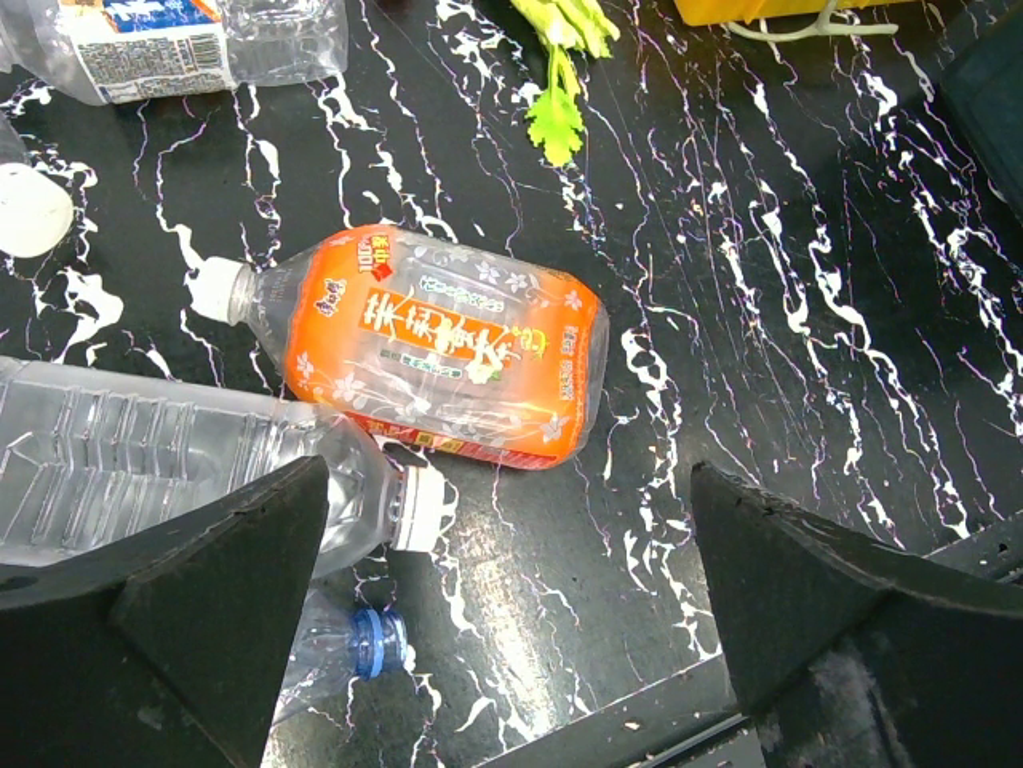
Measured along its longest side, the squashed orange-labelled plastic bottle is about 190 mm.
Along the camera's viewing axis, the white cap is 286 mm out.
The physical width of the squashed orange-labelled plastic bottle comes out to 100 mm.
